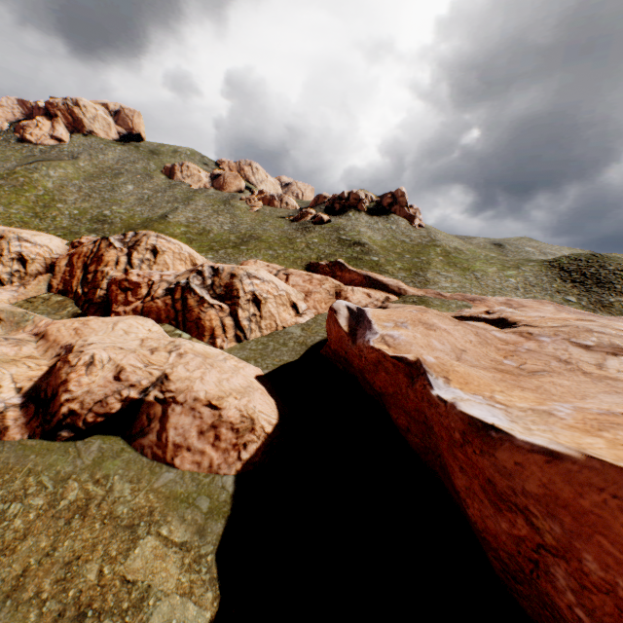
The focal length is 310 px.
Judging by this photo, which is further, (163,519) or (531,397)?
(163,519)

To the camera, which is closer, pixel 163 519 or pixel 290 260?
pixel 163 519

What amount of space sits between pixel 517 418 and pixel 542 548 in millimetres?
3384

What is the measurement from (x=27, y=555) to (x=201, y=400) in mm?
8710

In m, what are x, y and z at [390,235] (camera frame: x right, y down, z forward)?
(17.02, -16.39, 66.81)

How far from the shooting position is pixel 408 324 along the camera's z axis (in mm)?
18891

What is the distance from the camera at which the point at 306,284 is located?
124 ft

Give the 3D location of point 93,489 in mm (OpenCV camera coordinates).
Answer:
(-10449, 8532, 14961)

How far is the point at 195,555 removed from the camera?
1252cm

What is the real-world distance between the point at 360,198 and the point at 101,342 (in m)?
66.7

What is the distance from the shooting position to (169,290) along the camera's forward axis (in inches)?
1147

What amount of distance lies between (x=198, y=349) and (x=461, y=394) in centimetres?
1776

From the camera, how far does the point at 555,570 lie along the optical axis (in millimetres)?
7945

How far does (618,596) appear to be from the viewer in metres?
6.96

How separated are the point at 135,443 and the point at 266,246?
4392 cm

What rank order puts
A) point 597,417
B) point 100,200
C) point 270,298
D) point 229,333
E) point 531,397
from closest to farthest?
point 597,417 < point 531,397 < point 229,333 < point 270,298 < point 100,200

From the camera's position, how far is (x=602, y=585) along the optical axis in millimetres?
7164

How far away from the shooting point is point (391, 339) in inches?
683

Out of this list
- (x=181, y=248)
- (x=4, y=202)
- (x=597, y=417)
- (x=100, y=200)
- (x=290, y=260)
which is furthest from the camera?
(x=100, y=200)

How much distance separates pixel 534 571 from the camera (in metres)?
8.41

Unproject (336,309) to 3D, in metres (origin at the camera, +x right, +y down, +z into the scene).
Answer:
(1.80, -0.18, 22.56)

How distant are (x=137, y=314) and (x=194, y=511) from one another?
19772 mm

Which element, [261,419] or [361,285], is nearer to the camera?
[261,419]
